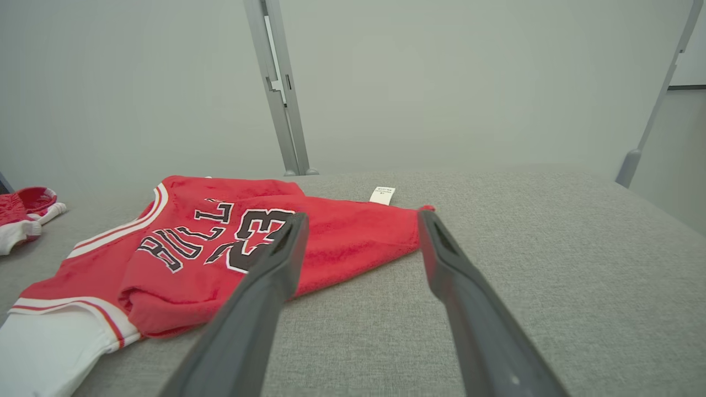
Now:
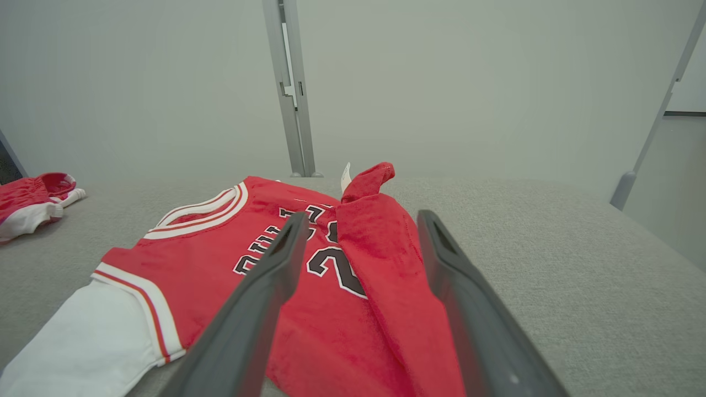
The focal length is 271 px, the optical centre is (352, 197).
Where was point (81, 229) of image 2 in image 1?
[60, 247]
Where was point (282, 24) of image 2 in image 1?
[265, 17]
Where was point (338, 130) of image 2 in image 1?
[330, 125]
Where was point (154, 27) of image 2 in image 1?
[130, 27]
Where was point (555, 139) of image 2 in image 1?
[556, 121]
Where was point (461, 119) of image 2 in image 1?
[458, 105]
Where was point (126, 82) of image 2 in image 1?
[106, 88]
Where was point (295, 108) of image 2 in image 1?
[285, 104]
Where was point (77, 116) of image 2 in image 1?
[59, 126]
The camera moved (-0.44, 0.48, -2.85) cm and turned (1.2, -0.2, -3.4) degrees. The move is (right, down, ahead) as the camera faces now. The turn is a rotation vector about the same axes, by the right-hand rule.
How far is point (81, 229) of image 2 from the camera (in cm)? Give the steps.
In image 1: (60, 247)
Lens distortion: too large to triangulate
Depth ≈ 36.3 cm
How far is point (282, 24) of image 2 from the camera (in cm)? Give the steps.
In image 1: (265, 17)
Lens distortion: small
Without the rotation = (265, 17) rotated by (-1.2, 0.2, 3.4) degrees = (278, 21)
Parallax in x = 278 - 282 = -4 px, too small to triangulate
Depth ≈ 65.7 cm
